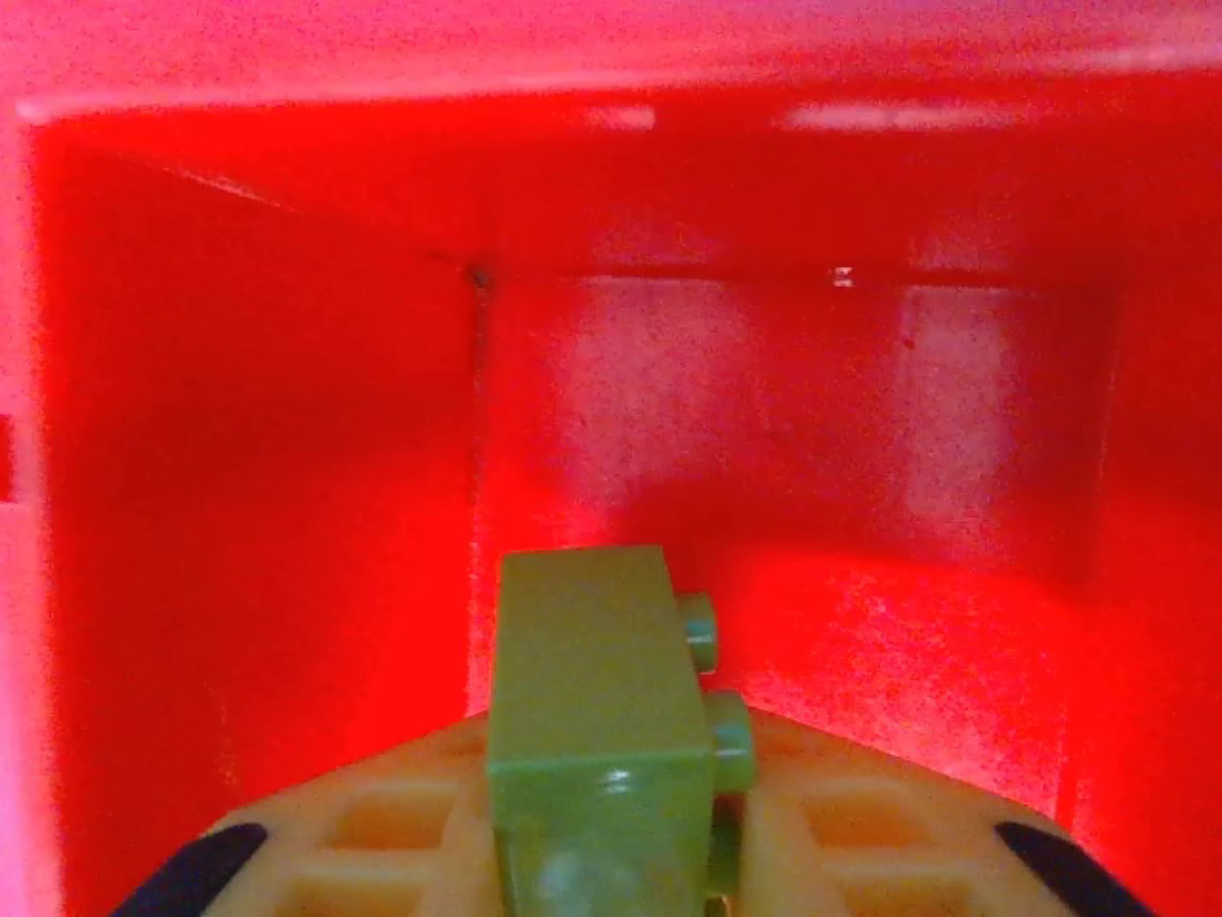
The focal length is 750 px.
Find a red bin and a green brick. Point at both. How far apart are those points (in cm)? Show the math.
Red bin: at (249, 478), depth ≈ 7.9 cm
Green brick: at (592, 726), depth ≈ 6.9 cm
Difference across the image ≈ 4.3 cm
Depth difference = 7.9 − 6.9 = 1.0 cm
Distance = √(difference across the image² + depth difference²) = √(4.3² + 1.0²) = 4.4 cm
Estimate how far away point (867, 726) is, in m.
0.120
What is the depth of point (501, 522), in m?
0.130
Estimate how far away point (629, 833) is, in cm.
6.8
